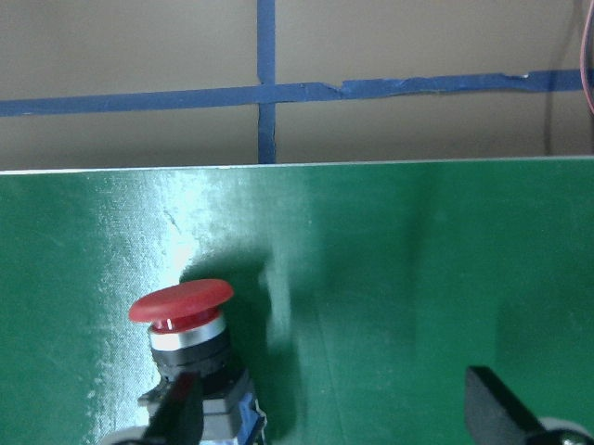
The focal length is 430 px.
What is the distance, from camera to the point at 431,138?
0.726ft

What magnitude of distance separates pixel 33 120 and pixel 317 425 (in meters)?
0.249

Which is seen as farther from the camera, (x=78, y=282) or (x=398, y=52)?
(x=398, y=52)

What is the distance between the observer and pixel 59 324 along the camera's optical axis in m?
0.199

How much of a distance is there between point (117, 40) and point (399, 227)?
0.669 ft

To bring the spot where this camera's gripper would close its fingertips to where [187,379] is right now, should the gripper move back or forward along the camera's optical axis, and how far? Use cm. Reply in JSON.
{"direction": "back", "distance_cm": 2.3}

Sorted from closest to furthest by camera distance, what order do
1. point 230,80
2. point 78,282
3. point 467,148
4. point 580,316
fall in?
point 580,316
point 78,282
point 467,148
point 230,80

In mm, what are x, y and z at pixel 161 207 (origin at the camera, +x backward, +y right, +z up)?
(-182, -60, 5)

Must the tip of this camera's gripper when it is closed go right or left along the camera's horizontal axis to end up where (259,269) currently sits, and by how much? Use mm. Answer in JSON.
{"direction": "left", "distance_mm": 28}

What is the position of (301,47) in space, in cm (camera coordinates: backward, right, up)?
(-23.1, -0.1, 9.3)

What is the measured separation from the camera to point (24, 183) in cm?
19.4

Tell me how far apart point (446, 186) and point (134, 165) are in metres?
0.187

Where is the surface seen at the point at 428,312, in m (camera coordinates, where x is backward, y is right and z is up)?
(-0.163, 0.048, -0.035)

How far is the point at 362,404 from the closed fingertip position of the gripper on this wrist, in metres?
0.022

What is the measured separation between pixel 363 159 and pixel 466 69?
0.067m

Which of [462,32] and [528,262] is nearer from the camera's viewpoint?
[528,262]

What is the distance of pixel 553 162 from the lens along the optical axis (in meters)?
0.147

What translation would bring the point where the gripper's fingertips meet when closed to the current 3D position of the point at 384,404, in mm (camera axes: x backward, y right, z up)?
(-9, 22, -13)

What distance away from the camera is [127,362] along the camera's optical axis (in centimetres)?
19.3

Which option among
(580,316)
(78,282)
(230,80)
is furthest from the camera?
(230,80)

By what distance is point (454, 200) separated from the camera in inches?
6.14

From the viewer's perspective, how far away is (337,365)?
17.2cm

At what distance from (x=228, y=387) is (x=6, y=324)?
0.124 meters

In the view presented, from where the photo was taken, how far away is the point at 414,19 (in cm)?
21.7

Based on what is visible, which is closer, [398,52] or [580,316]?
[580,316]

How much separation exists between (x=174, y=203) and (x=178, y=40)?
0.384 ft

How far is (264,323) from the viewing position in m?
0.178
